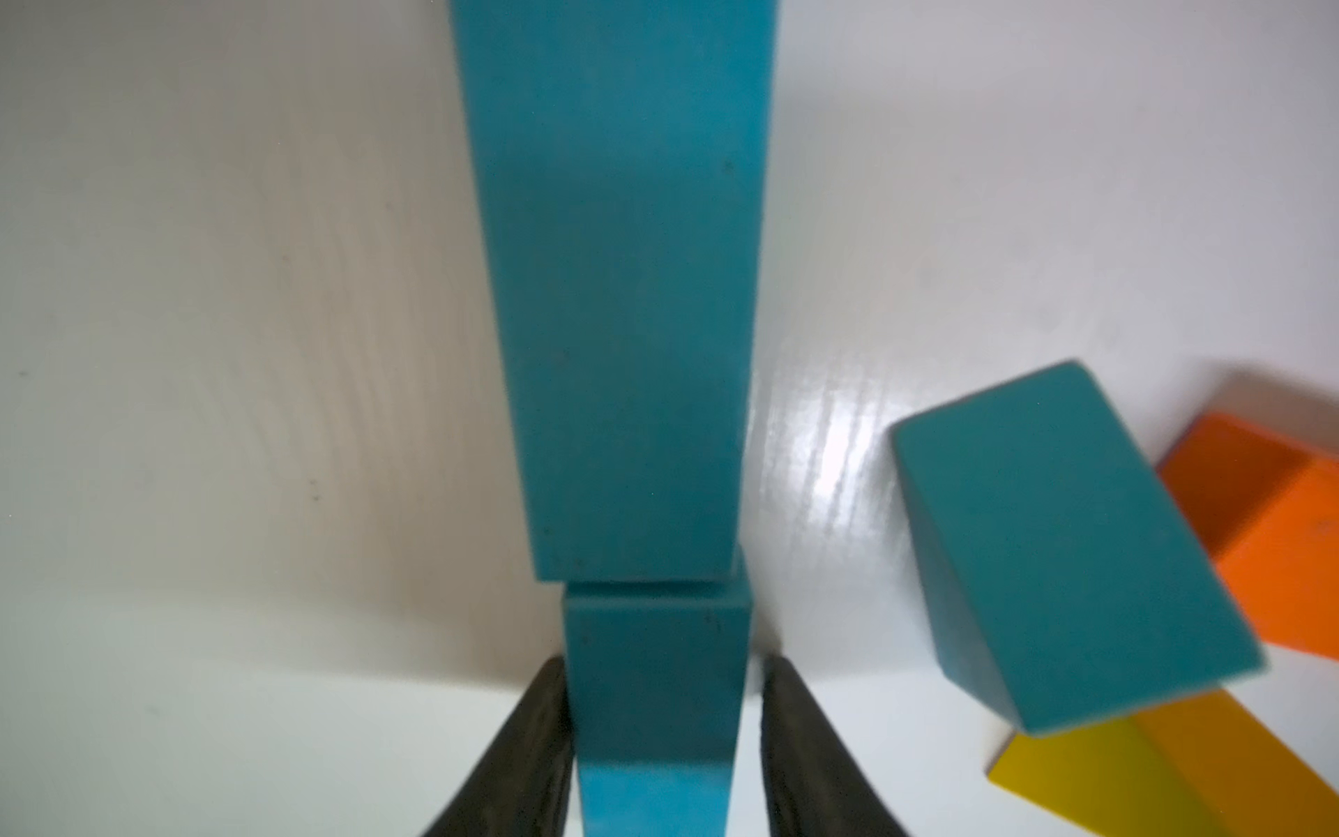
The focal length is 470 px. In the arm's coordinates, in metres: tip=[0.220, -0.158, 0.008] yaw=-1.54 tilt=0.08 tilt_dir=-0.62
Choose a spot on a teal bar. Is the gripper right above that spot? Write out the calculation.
Teal bar: at (653, 688)
Spot straight below the gripper: (669, 681)
Error right in the image ≈ -0.004 m
Error up in the image ≈ 0.016 m
Image right, in the arm's axes = (cos(yaw), sin(yaw)) = (cos(-1.54), sin(-1.54)) = (0.031, -1.000)
Image up, in the arm's axes = (-sin(yaw), cos(yaw)) = (1.000, 0.031)
Move = error right × image right + error up × image up = -0.004 × (0.031, -1.000) + 0.016 × (1.000, 0.031) = (0.016, 0.004) m
New position = tip + move = (0.220, -0.158) + (0.016, 0.004) = (0.236, -0.154) m
Length of the move = √(0.016² + 0.004²) = 0.016 m
Lined up (within 0.02 m)? 0.016 < 0.02, so yes
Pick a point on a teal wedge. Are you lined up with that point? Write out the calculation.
Teal wedge: at (1072, 550)
Spot straight below the gripper: (669, 681)
Error right in the image ≈ 0.055 m
Error up in the image ≈ 0.042 m
Image right, in the arm's axes = (cos(yaw), sin(yaw)) = (cos(-1.54), sin(-1.54)) = (0.031, -1.000)
Image up, in the arm's axes = (-sin(yaw), cos(yaw)) = (1.000, 0.031)
Move = error right × image right + error up × image up = 0.055 × (0.031, -1.000) + 0.042 × (1.000, 0.031) = (0.044, -0.054) m
New position = tip + move = (0.220, -0.158) + (0.044, -0.054) = (0.264, -0.212) m
Length of the move = √(0.044² + (-0.054)²) = 0.070 m
Lined up (within 0.02 m)? 0.070 ≥ 0.02, so no
